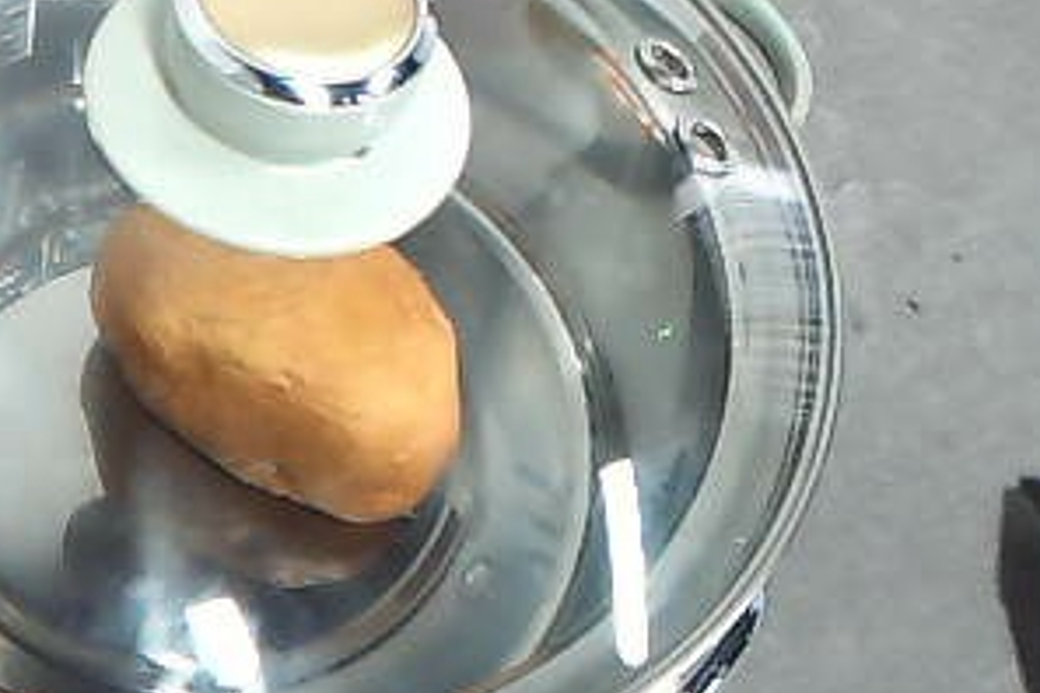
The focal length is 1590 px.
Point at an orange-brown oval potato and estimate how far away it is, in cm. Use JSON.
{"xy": [274, 362], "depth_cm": 33.8}
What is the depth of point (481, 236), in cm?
43.7
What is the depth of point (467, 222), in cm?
43.8
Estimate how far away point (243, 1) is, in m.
0.271
